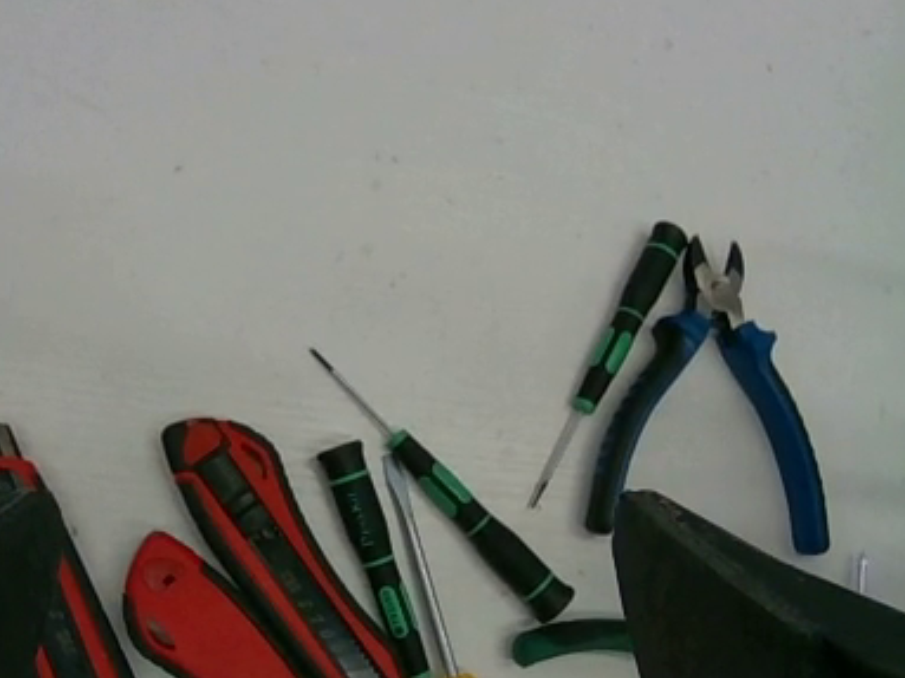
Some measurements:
Input: Judging by the camera view, is the blue pliers located at [762, 379] farther away than 44 cm from the gripper's fingertips, straight-line?
Output: No
Input: Which side of the frame must the short screwdriver located at [629, 313] be shifted toward so it is in line with the gripper?
Output: Left
